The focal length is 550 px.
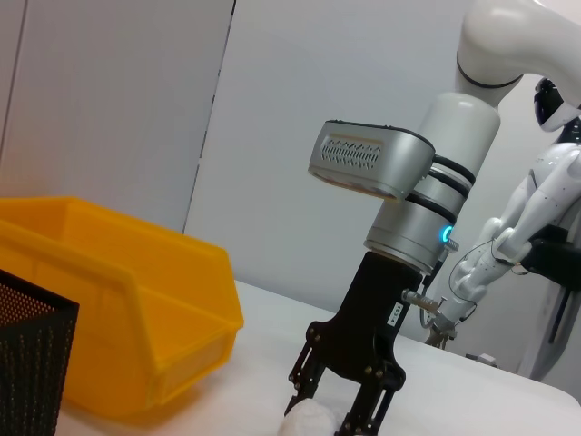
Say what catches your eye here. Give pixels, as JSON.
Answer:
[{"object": "ball", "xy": [309, 422]}]

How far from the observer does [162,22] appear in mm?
683

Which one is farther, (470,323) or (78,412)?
(470,323)

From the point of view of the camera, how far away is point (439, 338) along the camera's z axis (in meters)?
2.089

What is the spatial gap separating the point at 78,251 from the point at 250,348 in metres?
0.268

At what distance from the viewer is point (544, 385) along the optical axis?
724mm

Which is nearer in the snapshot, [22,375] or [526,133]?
[22,375]

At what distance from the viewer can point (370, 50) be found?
0.814 m

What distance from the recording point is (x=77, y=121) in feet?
1.908

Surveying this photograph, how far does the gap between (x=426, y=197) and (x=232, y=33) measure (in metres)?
0.546

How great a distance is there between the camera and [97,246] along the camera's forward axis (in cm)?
55.0

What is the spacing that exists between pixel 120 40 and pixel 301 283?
0.442 m

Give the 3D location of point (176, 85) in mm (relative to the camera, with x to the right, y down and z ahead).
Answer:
(-147, -184, 758)

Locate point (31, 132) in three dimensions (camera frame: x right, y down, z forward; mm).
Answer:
(-236, -83, 522)

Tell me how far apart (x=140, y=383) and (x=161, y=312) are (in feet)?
0.439

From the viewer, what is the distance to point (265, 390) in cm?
52.6

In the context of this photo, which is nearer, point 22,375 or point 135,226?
point 22,375

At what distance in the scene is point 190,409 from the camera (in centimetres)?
45.9
